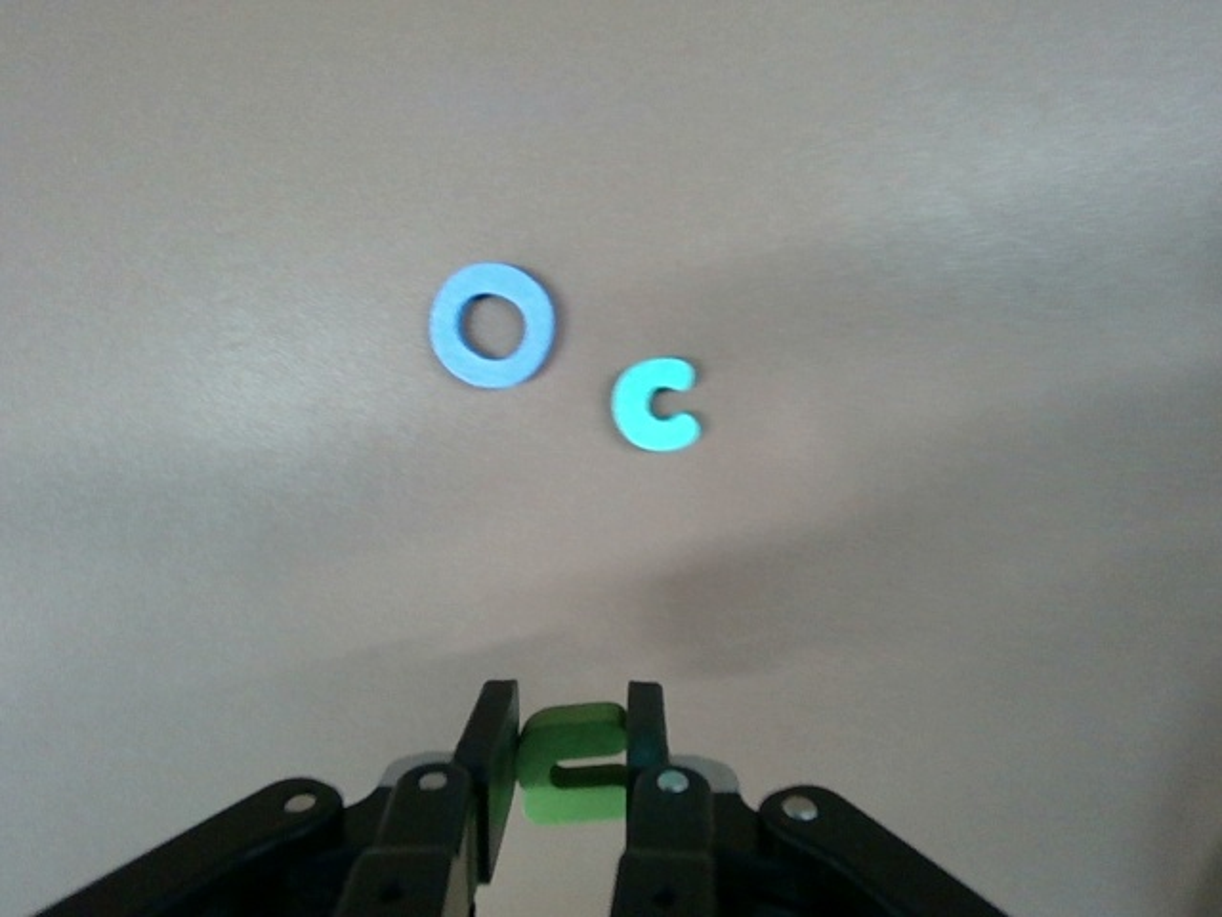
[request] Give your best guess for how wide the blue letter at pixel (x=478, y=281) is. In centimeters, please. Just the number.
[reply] 3
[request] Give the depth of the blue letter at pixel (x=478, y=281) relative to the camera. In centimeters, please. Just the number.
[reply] 19
